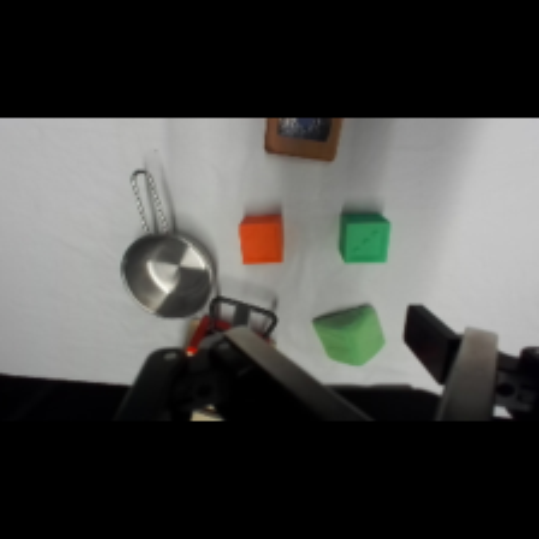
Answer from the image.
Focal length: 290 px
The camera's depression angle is 69°.
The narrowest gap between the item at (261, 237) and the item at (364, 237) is 3.0 in.
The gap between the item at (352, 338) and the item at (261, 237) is 5.1 in.
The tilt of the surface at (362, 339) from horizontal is 34°.
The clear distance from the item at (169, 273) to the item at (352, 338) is 6.8 in.
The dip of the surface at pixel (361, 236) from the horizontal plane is 1°.
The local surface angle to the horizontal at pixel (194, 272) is 4°.
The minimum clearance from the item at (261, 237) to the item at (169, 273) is 2.0 in.
